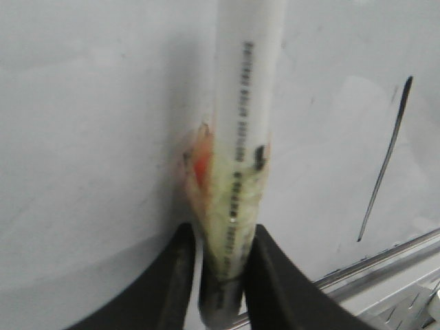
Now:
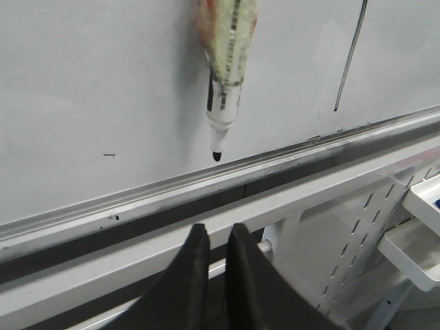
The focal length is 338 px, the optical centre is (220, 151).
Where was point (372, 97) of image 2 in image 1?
[400, 220]
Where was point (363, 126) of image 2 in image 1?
[390, 250]
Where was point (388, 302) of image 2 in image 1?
out of view
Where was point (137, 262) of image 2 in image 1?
out of view
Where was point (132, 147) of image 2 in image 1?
hidden
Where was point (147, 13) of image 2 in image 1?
[118, 184]
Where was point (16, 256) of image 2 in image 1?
out of view
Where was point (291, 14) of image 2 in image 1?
[309, 155]
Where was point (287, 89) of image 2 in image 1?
[302, 230]
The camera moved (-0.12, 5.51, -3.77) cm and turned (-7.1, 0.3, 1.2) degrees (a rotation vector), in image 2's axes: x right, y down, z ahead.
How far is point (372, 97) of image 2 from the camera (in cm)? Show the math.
In image 1: (400, 220)
Lens distortion: small
Without the rotation = (400, 220) rotated by (7.1, -0.3, -1.2) degrees = (396, 173)
Shift in y = 173 - 97 = 76 px
Pixels from centre = 173 - 151 = 22 px
Depth = (focal length * move down - pixels from centre * move ahead) / shift = (338 * 5.51 - 22 * (-3.77)) / 76 = (1862.38 - (-82.94)) / 76 = 1945.32 / 76 = 25.6 cm
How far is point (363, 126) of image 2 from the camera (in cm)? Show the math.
In image 1: (390, 250)
Lens distortion: small
Without the rotation = (390, 250) rotated by (7.1, -0.3, -1.2) degrees = (385, 202)
Shift in y = 202 - 126 = 76 px
Pixels from centre = 202 - 151 = 51 px
Depth = (focal length * move down - pixels from centre * move ahead) / shift = (338 * 5.51 - 51 * (-3.77)) / 76 = (1862.38 - (-192.27)) / 76 = 2054.65 / 76 = 27.0 cm
